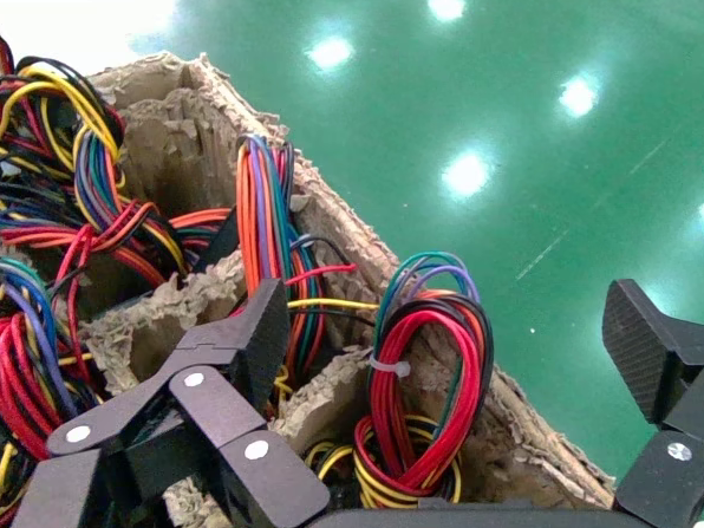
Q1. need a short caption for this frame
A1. A black gripper over a worn, divided box of bundled multicoloured wires.

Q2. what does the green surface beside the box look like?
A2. smooth and glossy, with bright light reflections

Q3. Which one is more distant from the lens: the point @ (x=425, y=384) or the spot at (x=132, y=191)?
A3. the spot at (x=132, y=191)

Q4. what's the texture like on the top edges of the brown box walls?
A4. They're rough and ragged, with torn, flaky layers.

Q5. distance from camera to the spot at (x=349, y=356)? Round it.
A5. 0.19 m

